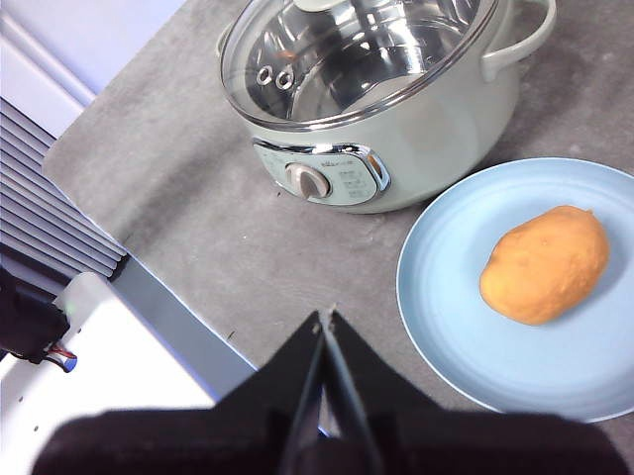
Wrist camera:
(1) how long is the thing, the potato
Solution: From one end to the other, the potato is roughly 89 mm.
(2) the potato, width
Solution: The span of the potato from edge to edge is 62 mm.
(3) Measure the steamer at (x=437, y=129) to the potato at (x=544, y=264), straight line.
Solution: Between the steamer and the potato, the distance is 120 mm.
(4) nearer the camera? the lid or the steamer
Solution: Of the lid and the steamer, the lower depth value goes to the steamer.
